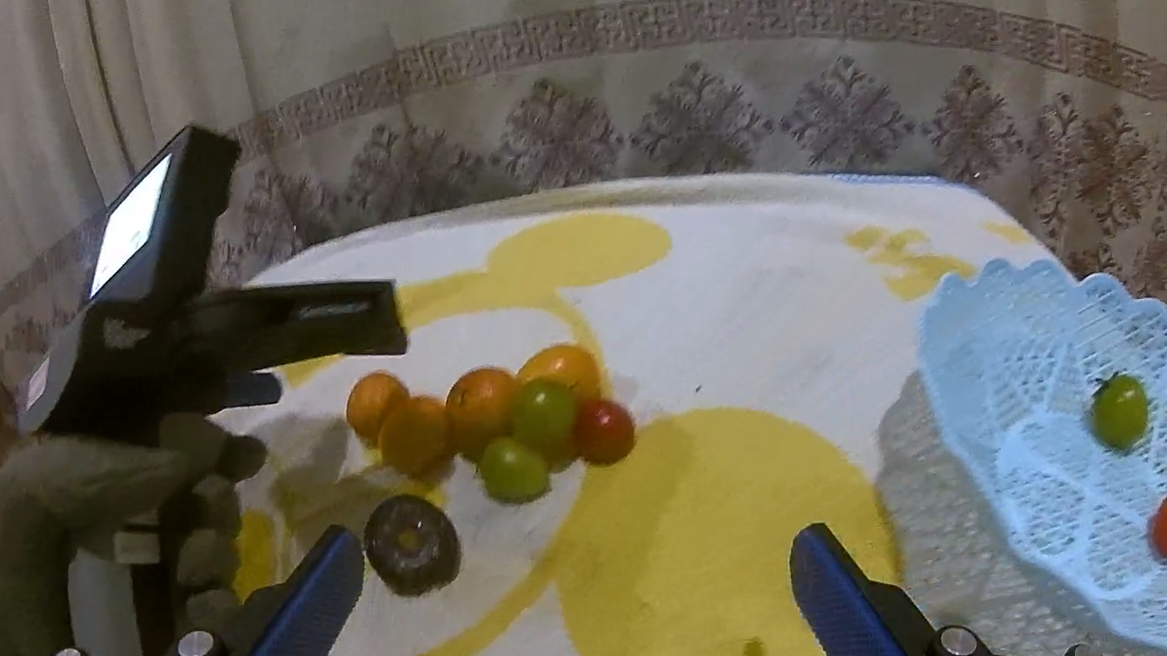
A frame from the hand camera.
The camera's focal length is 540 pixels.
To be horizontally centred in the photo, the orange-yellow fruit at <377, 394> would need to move right.
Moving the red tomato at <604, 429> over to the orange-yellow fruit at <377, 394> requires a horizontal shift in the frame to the left.
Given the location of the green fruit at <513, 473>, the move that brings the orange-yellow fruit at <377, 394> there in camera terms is 8 cm right, 3 cm down and 4 cm back.
